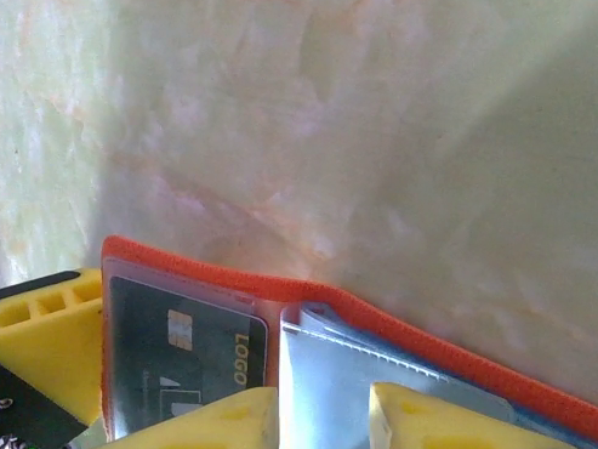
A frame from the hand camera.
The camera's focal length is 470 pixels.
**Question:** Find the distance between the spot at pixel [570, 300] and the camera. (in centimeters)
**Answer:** Around 8.0cm.

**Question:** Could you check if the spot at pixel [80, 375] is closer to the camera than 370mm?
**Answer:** Yep

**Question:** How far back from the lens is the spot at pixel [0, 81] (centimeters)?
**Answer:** About 31.3cm.

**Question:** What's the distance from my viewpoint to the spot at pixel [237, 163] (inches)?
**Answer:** The camera is 5.6in from the spot at pixel [237, 163].

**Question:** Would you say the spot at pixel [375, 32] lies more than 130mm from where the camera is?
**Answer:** Nope

